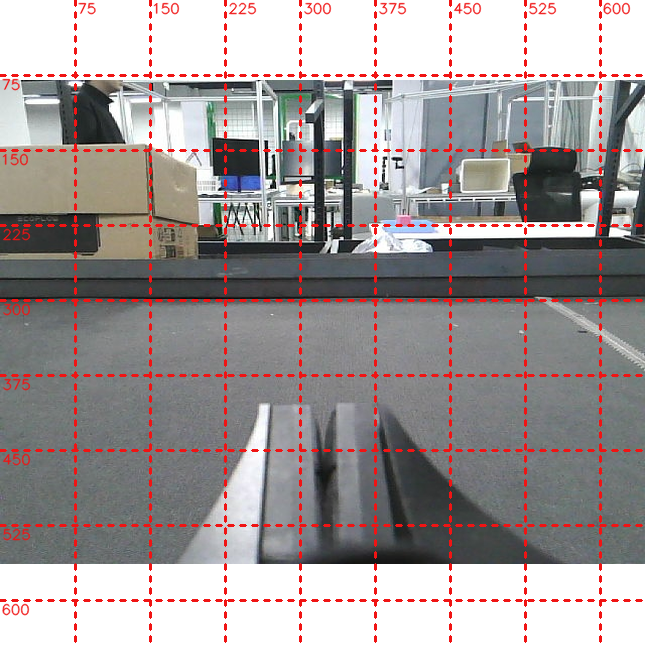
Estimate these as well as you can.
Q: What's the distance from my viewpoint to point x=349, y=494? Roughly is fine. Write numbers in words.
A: Eighty-four millimetres.
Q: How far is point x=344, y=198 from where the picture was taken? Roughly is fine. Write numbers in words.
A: One thousand eight hundred seventy-nine millimetres.
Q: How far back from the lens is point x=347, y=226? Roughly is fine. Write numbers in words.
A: One thousand nine hundred eight millimetres.
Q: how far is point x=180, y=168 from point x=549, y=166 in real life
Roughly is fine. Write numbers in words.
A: Two thousand two hundred fifty millimetres.
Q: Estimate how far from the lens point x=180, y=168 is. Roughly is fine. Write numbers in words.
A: One thousand sixty-four millimetres.
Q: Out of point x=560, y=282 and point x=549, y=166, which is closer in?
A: Point x=560, y=282.
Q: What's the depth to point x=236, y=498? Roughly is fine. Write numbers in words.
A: Eighty-six millimetres.
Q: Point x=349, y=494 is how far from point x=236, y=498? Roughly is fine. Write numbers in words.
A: Twenty millimetres.
